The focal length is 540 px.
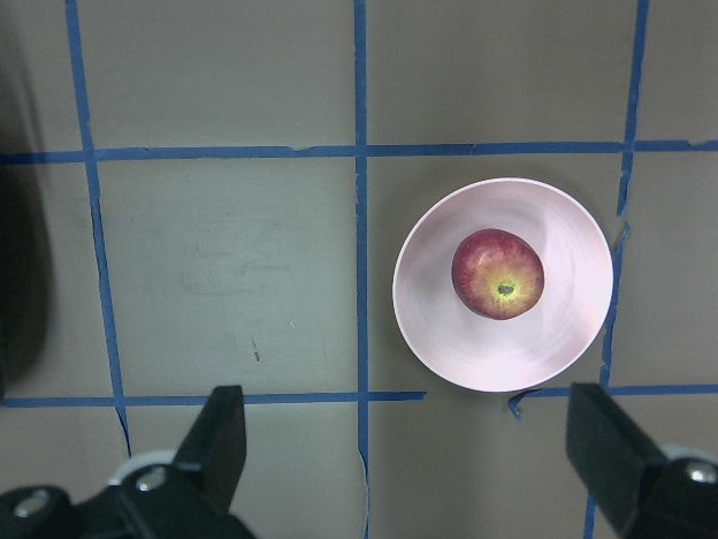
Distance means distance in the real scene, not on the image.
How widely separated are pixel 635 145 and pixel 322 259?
0.298m

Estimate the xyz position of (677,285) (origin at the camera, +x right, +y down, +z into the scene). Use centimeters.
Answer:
(30.1, 1.5, 50.5)

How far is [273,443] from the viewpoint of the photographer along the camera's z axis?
0.541 m

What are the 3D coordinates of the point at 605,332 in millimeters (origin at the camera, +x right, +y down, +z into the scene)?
(238, 61, 516)

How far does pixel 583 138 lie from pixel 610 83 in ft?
0.165

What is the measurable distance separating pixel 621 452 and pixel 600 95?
0.428m

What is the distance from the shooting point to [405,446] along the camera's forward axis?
54.2 centimetres

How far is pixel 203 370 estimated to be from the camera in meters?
0.521

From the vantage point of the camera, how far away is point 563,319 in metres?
0.503

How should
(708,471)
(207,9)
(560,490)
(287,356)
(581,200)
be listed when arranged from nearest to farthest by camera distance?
(708,471) < (207,9) < (581,200) < (287,356) < (560,490)

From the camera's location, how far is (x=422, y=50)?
0.454 metres

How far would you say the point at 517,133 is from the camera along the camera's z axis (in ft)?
1.545

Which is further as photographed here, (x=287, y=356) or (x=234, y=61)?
(x=287, y=356)

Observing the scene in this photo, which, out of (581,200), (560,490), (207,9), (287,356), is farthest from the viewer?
(560,490)

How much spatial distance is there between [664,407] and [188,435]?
55.0cm

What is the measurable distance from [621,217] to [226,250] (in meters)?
0.364

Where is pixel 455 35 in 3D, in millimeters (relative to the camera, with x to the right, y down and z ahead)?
(81, -198, 452)

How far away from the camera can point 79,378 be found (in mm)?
522

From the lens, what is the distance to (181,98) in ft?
1.517

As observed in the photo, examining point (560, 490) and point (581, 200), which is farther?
point (560, 490)

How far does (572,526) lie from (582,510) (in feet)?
0.071

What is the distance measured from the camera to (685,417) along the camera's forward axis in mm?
538

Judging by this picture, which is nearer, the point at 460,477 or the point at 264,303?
the point at 264,303
